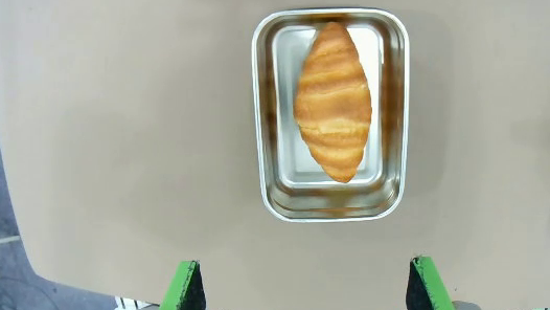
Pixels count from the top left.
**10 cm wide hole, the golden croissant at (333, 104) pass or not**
Yes

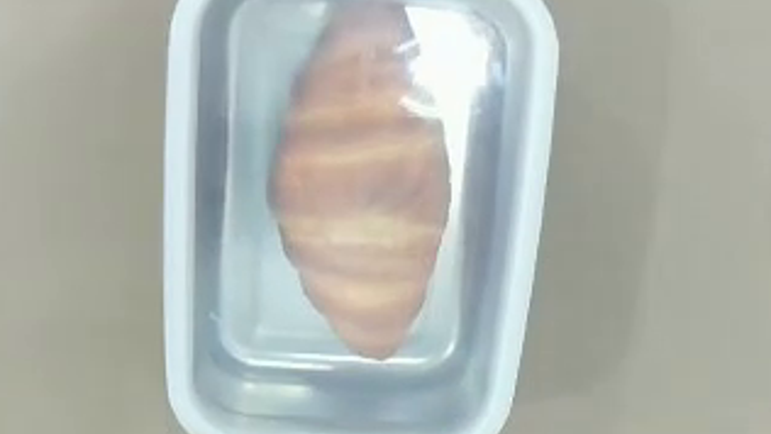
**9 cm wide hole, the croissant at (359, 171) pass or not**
Yes

